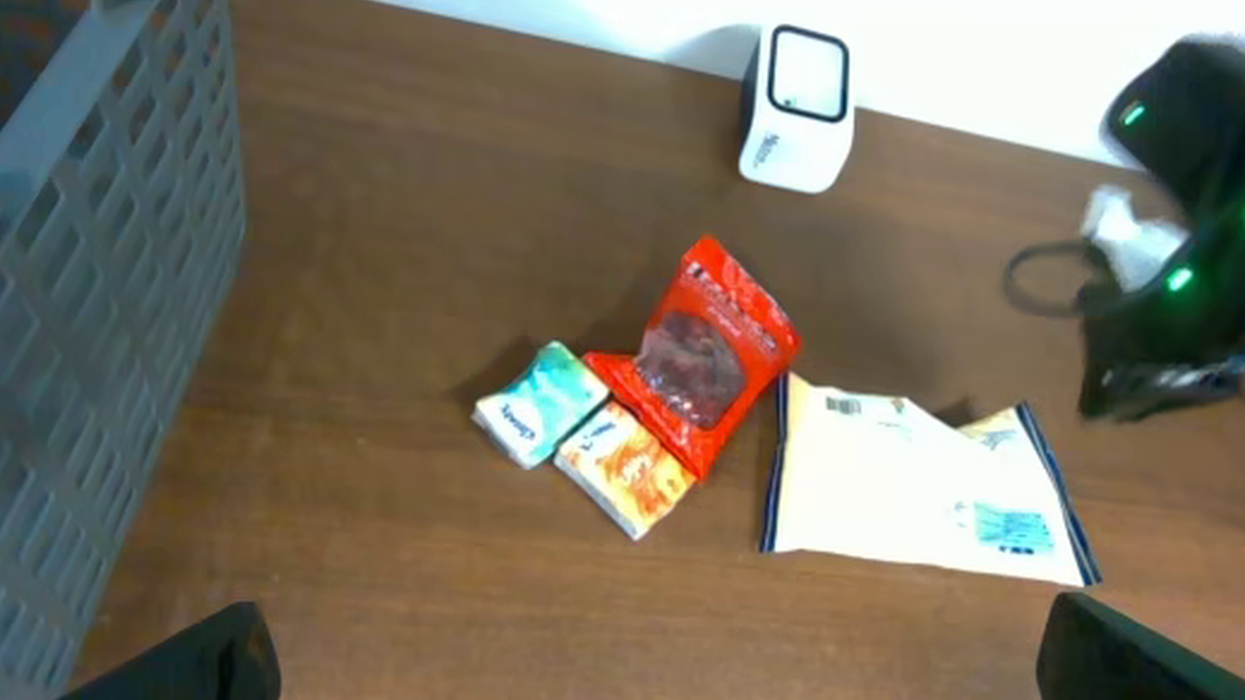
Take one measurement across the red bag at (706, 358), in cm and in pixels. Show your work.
Actual span: about 9.5 cm
Endpoints: (655, 309), (753, 405)
Span in the image = sqrt((753 - 655)^2 + (405 - 309)^2) = 137 px
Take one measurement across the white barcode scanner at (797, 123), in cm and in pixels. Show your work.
Actual span: about 13.3 cm
Endpoints: (795, 187), (800, 29)
Span in the image = sqrt((800 - 795)^2 + (187 - 29)^2) = 158 px
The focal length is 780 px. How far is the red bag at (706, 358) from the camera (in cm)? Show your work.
Distance from the camera = focal length * actual span / span in the image = 780 * 9.5 / 137 = 54.1 cm
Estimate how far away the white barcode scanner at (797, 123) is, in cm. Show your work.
Distance from the camera = focal length * actual span / span in the image = 780 * 13.3 / 158 = 65.7 cm
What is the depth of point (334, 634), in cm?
41.9
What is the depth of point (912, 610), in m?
0.52
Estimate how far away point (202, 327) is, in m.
0.46
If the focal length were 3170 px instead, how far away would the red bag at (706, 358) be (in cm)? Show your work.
Distance from the camera = focal length * actual span / span in the image = 3170 * 9.5 / 137 = 219.8 cm
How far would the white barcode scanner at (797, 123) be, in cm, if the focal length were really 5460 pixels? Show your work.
Distance from the camera = focal length * actual span / span in the image = 5460 * 13.3 / 158 = 459.6 cm
